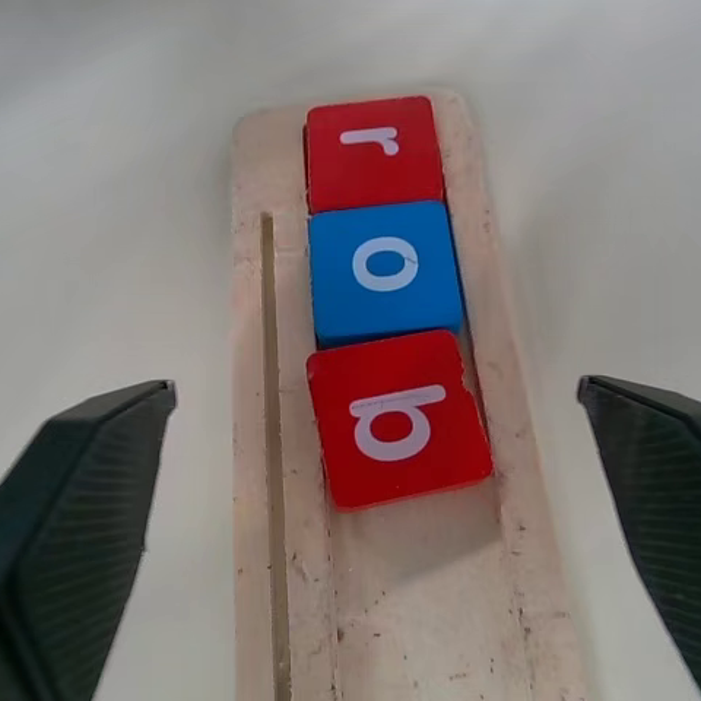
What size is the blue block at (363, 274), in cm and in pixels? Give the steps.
Physical size ~ 3.2 cm
Opposite edges: (311, 281), (456, 264)
Size in pixels = sqrt((456 - 311)**2 + (281 - 264)**2) = 146 px
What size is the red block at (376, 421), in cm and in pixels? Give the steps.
Physical size ~ 3.0 cm
Opposite edges: (320, 434), (473, 401)
Size in pixels = sqrt((473 - 320)**2 + (434 - 401)**2) = 157 px
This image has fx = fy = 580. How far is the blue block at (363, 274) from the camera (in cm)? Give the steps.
Depth = focal length * physical size / size in pixels = 580 * 3.2 / 146 = 12.7 cm
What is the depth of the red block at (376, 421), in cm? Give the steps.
Depth = focal length * physical size / size in pixels = 580 * 3.0 / 157 = 11.1 cm
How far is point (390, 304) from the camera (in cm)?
12.4
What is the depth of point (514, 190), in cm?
14.6
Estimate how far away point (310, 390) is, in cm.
11.6
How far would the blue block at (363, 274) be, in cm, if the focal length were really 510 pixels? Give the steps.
Depth = focal length * physical size / size in pixels = 510 * 3.2 / 146 = 11.2 cm
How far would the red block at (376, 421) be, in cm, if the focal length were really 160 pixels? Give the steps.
Depth = focal length * physical size / size in pixels = 160 * 3.0 / 157 = 3.1 cm
